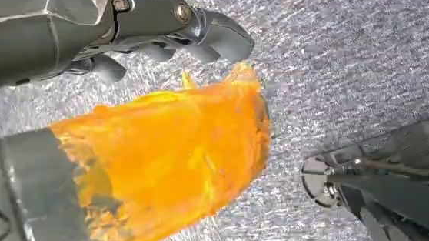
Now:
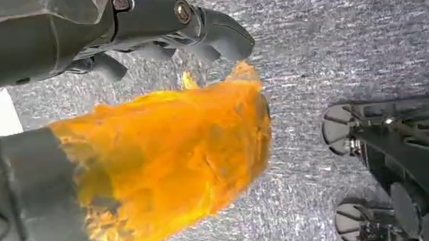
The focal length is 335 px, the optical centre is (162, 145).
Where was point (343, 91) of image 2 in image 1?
[312, 144]
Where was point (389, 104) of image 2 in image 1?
[356, 147]
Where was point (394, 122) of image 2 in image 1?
[364, 161]
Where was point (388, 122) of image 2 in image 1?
[358, 161]
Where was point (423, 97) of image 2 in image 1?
[384, 135]
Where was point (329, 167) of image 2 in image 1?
[323, 223]
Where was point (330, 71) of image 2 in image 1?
[296, 128]
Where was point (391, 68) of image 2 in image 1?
[348, 115]
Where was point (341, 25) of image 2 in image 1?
[293, 86]
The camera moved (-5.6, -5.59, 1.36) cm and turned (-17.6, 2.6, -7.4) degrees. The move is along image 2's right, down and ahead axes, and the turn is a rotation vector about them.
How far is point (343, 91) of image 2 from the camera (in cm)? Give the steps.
In image 1: (312, 144)
Lens distortion: small
Without the rotation = (312, 144) rotated by (17.6, -2.6, 7.4) degrees = (305, 58)
Disparity in x = 305 - 343 = -38 px
Pixels from centre = 305 - 162 = 143 px
Depth = (focal length * move right - pixels from centre * move ahead) / disparity = (335 * (-5.6) - 143 * 1.36) / (-38) = (-1876 - 194.48) / (-38) = -2070.48 / (-38) = 54.5 cm
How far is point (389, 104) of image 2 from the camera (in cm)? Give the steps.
In image 1: (356, 147)
Lens distortion: small
Without the rotation = (356, 147) rotated by (17.6, -2.6, 7.4) degrees = (347, 68)
Disparity in x = 347 - 389 = -42 px
Pixels from centre = 347 - 162 = 185 px
Depth = (focal length * move right - pixels from centre * move ahead) / disparity = (335 * (-5.6) - 185 * 1.36) / (-42) = (-1876 - 251.6) / (-42) = -2127.6 / (-42) = 50.7 cm
